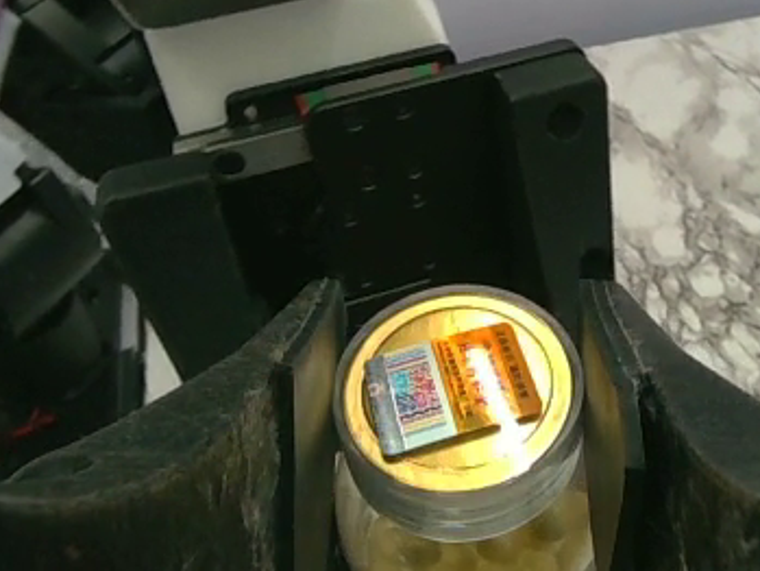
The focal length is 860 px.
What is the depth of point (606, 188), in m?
0.181
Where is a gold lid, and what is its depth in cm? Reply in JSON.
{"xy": [517, 454], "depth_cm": 12.6}
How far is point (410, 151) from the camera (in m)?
0.182
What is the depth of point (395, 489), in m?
0.124
